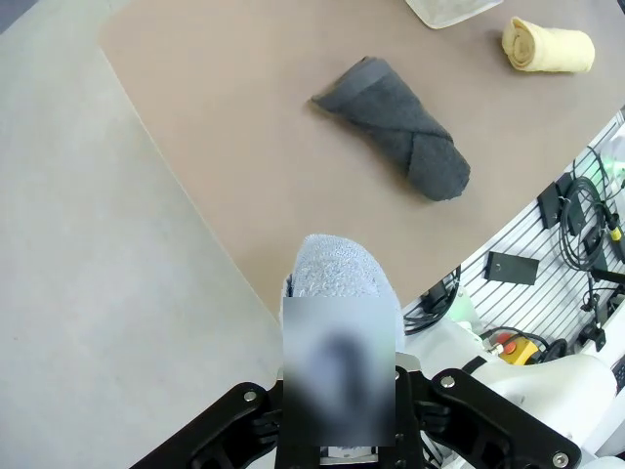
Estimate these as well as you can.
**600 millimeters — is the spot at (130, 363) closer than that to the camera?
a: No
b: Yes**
a

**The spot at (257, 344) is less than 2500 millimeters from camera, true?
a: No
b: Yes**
b

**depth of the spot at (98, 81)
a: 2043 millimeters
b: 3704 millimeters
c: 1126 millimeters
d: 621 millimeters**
c

